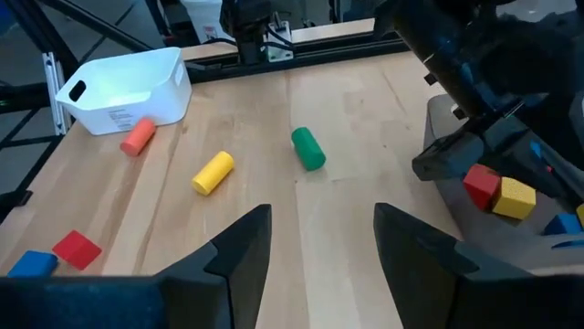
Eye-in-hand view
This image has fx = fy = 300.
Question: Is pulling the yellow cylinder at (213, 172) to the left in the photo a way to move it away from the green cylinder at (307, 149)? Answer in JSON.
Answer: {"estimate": "yes"}

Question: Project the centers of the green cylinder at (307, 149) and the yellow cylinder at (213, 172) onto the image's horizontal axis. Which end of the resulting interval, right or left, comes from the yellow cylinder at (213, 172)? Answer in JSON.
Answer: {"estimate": "left"}

